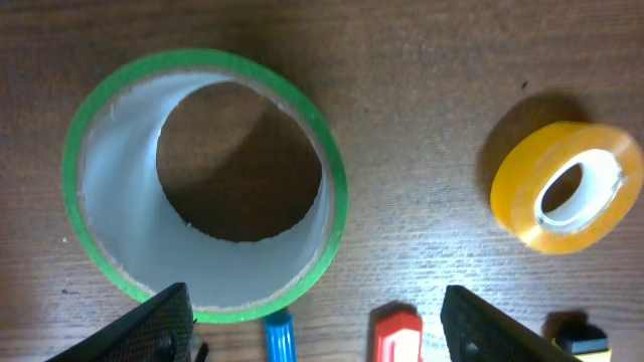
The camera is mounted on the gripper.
Depth reading at point (513, 73)?

About 142 mm from the camera.

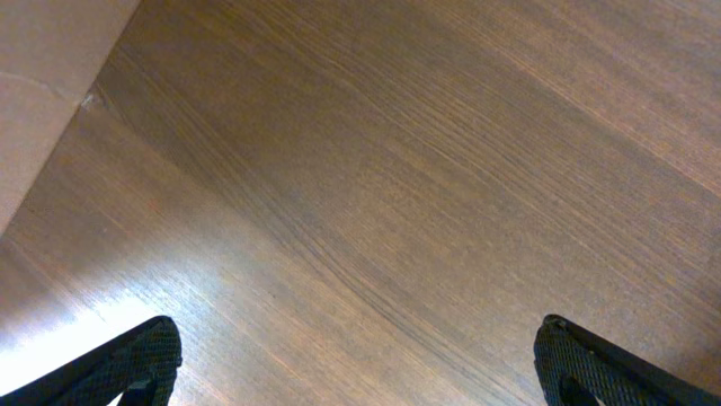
Depth reading at point (504, 215)?

About 346 mm from the camera.

